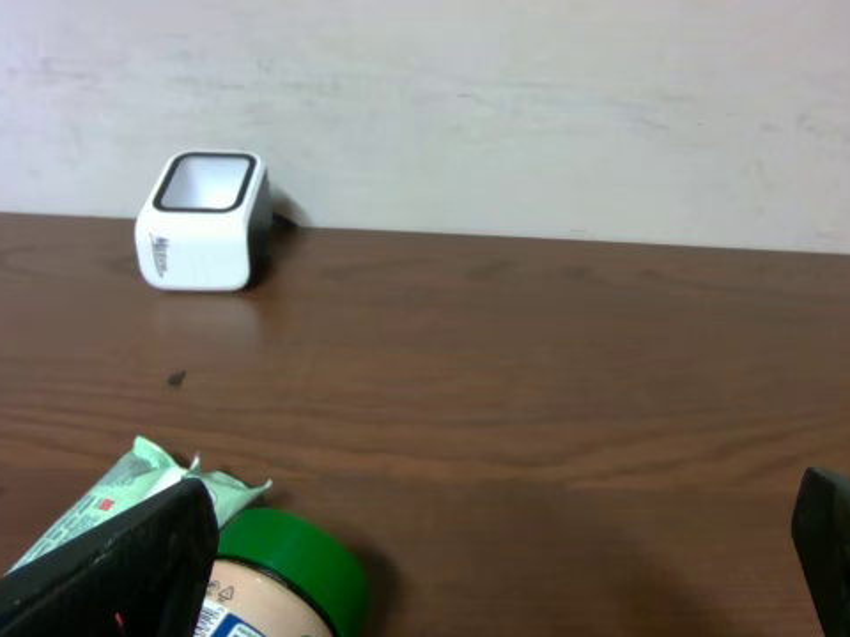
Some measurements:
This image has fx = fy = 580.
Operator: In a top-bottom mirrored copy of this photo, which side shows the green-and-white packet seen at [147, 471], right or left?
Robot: left
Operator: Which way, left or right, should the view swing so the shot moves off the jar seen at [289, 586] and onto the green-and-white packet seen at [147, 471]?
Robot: left
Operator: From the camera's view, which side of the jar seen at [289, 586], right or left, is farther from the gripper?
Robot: left
